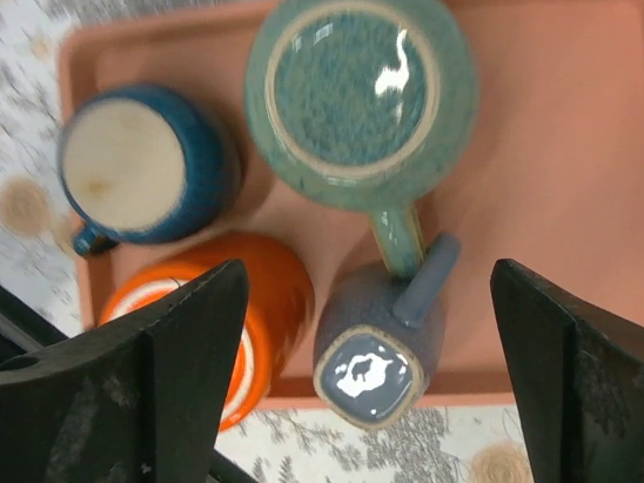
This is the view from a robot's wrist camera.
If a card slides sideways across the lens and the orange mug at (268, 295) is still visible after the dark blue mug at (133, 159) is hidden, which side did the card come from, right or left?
left

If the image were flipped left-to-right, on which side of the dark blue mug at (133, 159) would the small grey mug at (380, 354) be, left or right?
left

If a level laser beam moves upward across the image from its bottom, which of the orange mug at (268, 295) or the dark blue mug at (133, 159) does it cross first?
the orange mug

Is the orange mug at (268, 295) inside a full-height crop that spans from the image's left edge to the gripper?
yes

